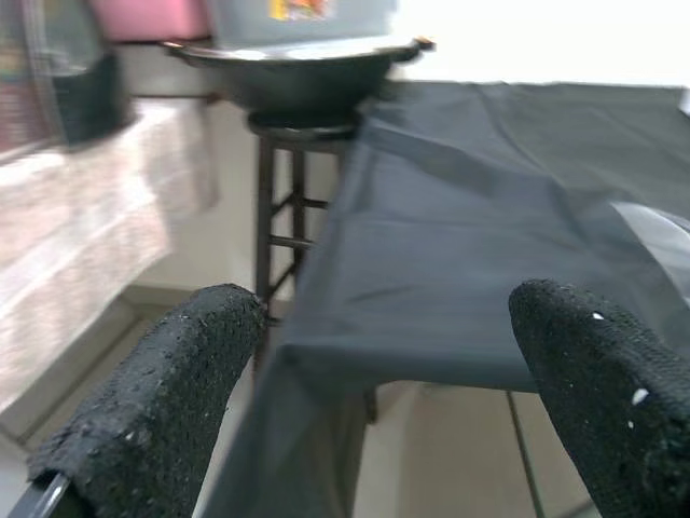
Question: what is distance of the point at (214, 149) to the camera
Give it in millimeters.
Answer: 830 mm

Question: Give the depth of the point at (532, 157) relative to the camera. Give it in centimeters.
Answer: 45.8 cm

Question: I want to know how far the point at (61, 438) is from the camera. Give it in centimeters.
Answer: 5.7 cm

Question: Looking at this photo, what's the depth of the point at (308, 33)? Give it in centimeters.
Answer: 67.2 cm

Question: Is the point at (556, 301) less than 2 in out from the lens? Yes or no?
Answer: no

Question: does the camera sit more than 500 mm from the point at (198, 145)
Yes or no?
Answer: yes

